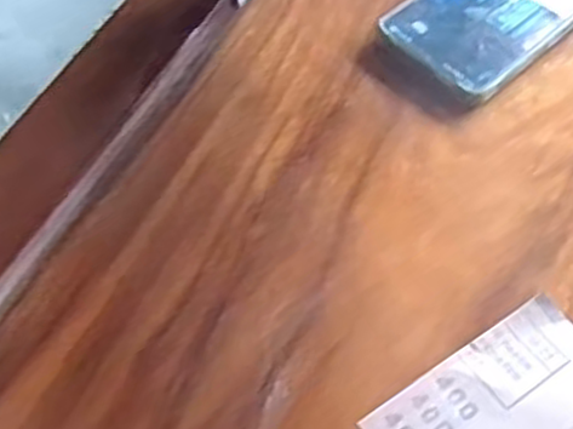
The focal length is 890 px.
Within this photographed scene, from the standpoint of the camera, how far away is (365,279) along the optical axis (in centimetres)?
42.3

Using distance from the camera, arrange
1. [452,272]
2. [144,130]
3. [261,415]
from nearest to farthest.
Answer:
[261,415] → [452,272] → [144,130]

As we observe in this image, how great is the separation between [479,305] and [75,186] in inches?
8.32

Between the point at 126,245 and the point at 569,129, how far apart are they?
246 mm

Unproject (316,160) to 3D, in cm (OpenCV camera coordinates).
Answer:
(1.6, -2.8, 46.5)

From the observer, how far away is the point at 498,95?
0.493 meters

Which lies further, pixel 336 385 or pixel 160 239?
pixel 160 239

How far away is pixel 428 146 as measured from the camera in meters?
0.473

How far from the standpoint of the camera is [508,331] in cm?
41.1

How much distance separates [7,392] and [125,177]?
12.2cm

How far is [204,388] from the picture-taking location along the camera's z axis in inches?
15.47

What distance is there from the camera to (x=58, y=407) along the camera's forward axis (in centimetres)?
38.6

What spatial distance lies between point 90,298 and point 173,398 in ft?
0.208

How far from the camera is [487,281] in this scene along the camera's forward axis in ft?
1.401

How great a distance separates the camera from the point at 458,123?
48.2 centimetres

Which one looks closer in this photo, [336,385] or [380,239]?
[336,385]

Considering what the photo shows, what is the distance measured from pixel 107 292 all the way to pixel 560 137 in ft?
0.827

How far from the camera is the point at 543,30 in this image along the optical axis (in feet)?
1.673

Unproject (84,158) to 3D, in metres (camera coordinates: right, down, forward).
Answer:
(-0.104, -0.029, 0.469)

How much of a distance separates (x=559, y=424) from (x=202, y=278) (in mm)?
177

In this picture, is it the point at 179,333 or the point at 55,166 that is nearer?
the point at 179,333

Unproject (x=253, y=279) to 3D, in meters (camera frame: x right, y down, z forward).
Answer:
(-0.015, 0.031, 0.424)

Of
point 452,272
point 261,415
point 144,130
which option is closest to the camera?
point 261,415
